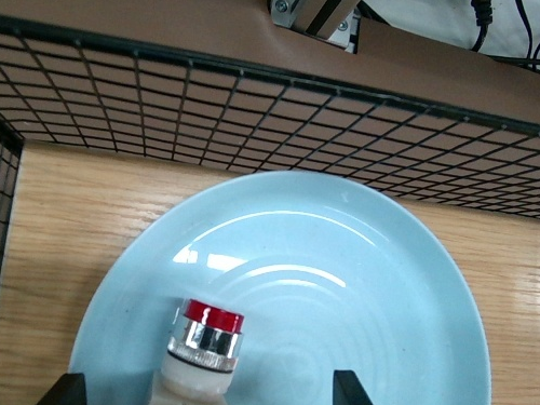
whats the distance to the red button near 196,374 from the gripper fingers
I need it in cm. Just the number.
1.2
